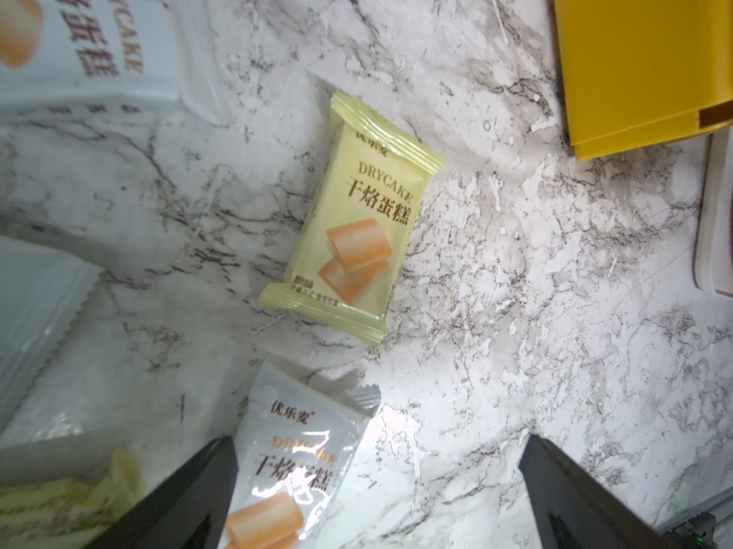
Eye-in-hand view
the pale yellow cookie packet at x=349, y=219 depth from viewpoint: 11.6 cm
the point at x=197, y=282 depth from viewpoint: 10.8 cm
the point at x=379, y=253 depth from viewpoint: 12.4 cm
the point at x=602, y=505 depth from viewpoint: 6.1 cm
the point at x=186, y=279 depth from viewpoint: 10.7 cm
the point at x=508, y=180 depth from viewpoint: 17.6 cm
